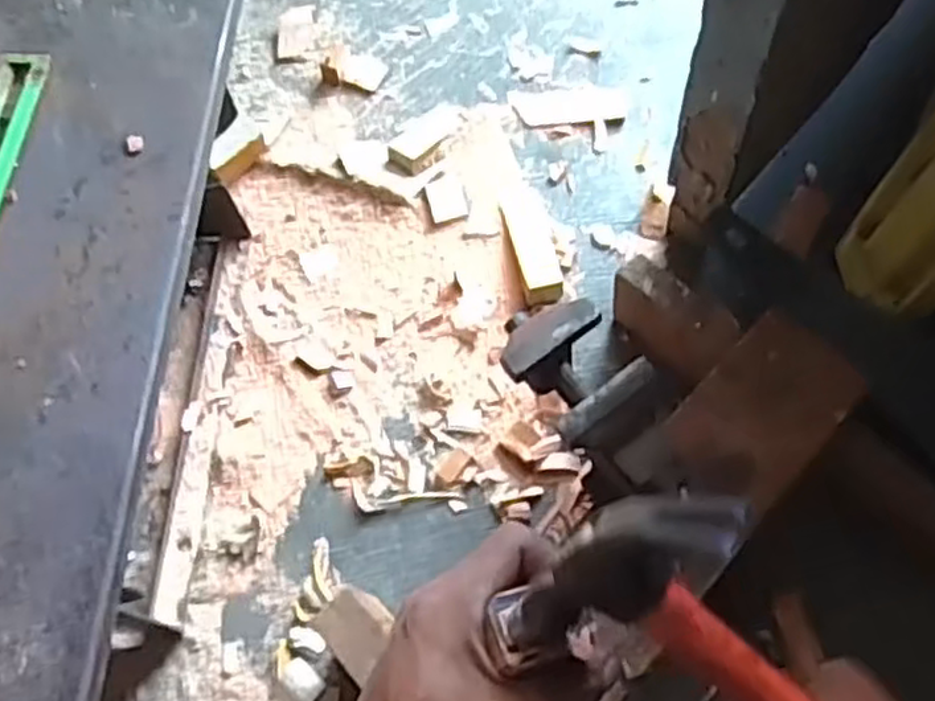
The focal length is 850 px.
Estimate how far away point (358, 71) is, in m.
0.78
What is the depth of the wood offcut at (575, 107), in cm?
76.3
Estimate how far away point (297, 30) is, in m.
0.80
